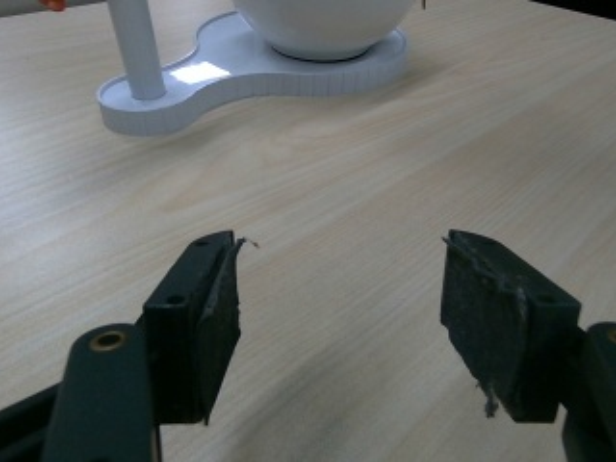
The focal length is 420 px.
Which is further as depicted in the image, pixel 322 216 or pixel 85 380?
pixel 322 216

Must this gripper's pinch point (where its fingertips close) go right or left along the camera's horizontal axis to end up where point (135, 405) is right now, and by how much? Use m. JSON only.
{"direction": "left", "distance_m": 0.032}

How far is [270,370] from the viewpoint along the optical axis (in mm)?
132

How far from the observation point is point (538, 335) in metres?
0.07

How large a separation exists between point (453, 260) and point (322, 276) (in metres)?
0.07

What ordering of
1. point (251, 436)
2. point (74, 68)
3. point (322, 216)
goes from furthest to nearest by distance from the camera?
point (74, 68) → point (322, 216) → point (251, 436)

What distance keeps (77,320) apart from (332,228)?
0.341 ft

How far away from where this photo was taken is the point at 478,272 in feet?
0.27

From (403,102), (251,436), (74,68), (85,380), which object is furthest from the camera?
(74,68)

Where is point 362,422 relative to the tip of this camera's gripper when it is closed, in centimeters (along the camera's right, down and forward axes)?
(0.6, 4.8, 0.8)

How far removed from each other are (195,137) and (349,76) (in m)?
0.11

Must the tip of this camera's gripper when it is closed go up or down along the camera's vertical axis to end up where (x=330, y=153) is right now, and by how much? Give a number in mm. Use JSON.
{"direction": "up", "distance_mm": 50}

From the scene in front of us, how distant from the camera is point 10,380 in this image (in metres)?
0.13

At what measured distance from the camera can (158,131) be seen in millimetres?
236

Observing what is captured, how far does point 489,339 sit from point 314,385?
0.212 ft

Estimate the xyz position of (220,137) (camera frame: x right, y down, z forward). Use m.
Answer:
(-0.050, -0.053, 0.239)

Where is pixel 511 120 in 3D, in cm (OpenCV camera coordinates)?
(13.1, -7.2, 26.9)

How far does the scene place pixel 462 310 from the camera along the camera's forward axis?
3.62 inches

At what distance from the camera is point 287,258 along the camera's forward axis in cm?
16.9

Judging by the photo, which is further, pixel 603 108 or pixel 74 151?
pixel 603 108

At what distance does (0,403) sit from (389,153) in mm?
199

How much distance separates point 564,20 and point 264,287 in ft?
1.57

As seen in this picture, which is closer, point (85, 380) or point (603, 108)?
point (85, 380)

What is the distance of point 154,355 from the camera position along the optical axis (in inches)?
2.81

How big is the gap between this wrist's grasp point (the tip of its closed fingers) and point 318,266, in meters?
0.05

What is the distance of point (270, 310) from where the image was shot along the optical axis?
0.15m

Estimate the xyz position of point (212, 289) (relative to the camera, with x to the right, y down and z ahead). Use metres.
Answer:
(-0.019, 0.012, 0.082)
